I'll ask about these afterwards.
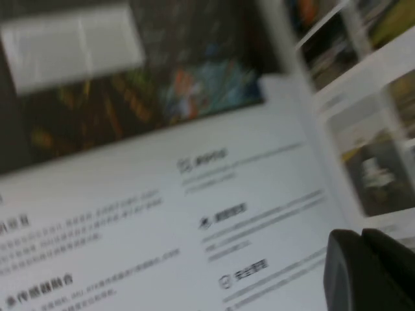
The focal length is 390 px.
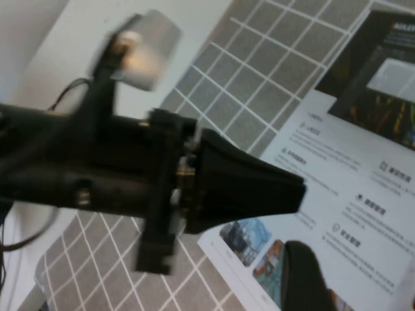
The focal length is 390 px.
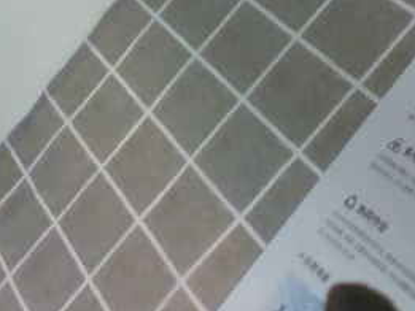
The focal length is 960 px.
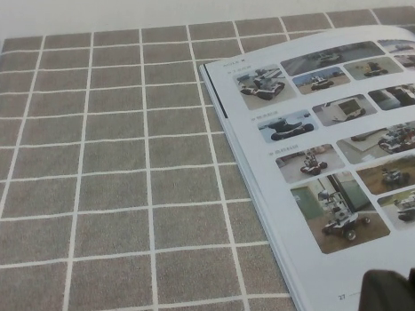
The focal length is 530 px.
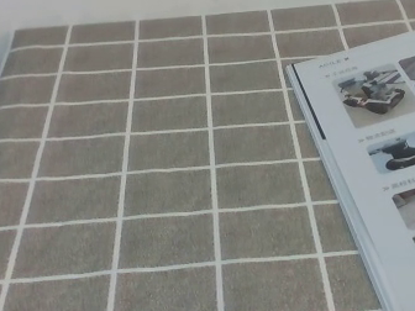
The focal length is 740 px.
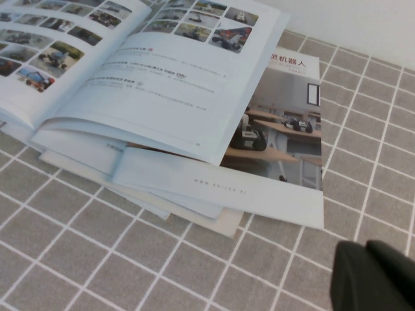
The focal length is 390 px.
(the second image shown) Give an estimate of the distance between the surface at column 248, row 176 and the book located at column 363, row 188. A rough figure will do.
Estimated: 0.14 m.

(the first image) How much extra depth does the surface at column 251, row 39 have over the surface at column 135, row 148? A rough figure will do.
0.05 m more distance.

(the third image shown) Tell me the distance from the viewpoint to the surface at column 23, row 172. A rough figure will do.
0.55 m or so.

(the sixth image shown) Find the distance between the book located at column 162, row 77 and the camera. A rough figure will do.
Roughly 0.42 m from the viewpoint.

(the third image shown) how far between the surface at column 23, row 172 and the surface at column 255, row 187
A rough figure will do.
About 0.17 m, straight-line.

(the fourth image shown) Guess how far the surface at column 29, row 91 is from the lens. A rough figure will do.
Looks like 0.50 m.

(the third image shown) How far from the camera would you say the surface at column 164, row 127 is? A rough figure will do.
0.49 m or so.

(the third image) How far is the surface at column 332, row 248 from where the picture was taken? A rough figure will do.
The surface at column 332, row 248 sits about 0.38 m away.

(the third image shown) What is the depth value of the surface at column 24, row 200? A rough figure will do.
0.54 m, roughly.

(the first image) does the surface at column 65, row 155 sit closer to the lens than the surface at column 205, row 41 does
Yes.

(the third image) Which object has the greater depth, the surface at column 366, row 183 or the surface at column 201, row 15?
The surface at column 201, row 15 sits farther back.

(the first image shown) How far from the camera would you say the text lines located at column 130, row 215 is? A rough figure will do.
I'd say 0.20 m.

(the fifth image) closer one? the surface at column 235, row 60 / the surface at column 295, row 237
Going with the surface at column 295, row 237.

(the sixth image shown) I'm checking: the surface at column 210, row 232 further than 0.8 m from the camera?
No.

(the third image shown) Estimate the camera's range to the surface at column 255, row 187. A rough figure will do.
0.44 m or so.

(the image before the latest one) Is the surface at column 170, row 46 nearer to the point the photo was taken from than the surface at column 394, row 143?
No.

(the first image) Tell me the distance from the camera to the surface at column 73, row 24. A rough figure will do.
0.22 m, roughly.

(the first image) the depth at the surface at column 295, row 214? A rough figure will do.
Roughly 0.24 m.

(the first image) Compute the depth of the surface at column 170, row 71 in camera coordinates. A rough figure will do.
I'd estimate 0.23 m.

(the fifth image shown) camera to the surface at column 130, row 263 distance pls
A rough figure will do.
Depth: 0.38 m.

